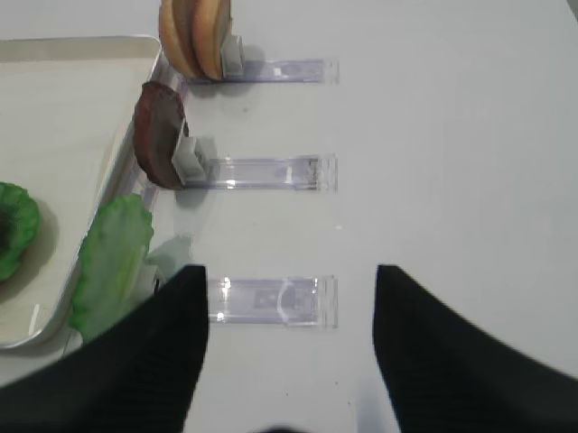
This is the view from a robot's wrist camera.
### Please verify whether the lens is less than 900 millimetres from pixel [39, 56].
yep

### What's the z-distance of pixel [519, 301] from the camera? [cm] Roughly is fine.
around 32 centimetres

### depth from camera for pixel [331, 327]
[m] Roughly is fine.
around 0.32 metres

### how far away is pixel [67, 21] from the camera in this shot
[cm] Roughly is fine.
around 60 centimetres

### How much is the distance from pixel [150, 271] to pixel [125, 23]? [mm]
around 410 millimetres

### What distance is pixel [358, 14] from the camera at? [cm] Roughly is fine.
around 55 centimetres

